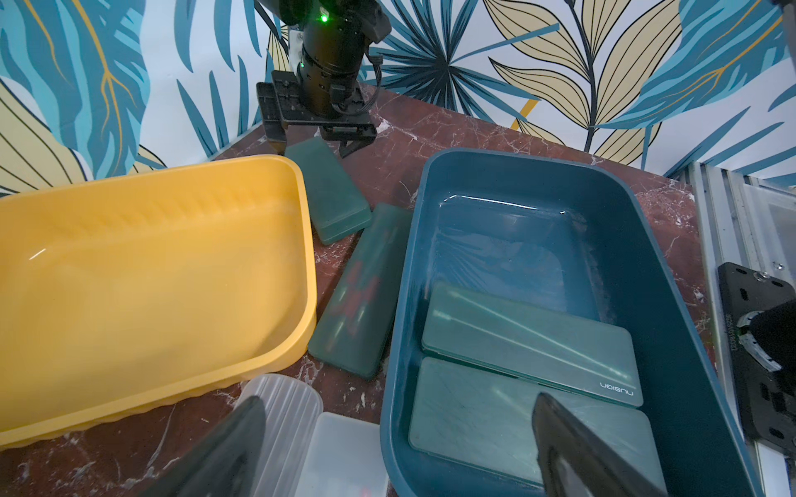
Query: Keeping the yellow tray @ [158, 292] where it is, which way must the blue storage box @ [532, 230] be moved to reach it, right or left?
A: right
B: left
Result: B
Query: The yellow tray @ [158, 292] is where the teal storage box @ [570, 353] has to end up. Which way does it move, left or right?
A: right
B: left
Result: B
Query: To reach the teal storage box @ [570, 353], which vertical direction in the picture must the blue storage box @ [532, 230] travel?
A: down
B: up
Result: A
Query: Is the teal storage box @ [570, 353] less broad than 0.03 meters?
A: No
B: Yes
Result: A
